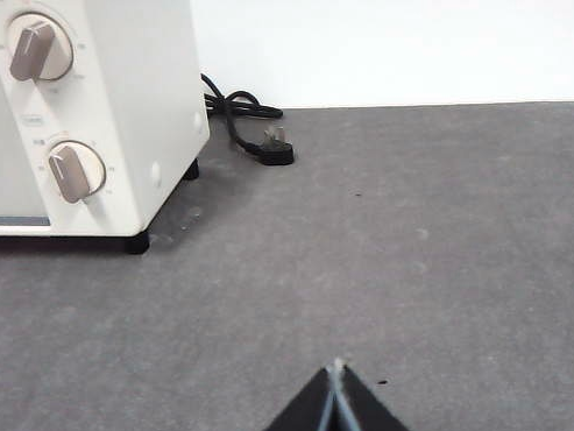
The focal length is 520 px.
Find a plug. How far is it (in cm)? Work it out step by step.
Position in the image: (276, 152)
Edge pixels: (261, 145), (291, 145)
Size in pixels = 291 - 261 = 30 px
Actual size ≈ 3.3 cm
Depth = focal length × actual size / size in pixels = 520 × 3.3 / 30 = 57.2 cm
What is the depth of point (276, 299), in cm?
35.4
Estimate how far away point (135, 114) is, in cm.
35.6
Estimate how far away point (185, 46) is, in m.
0.452
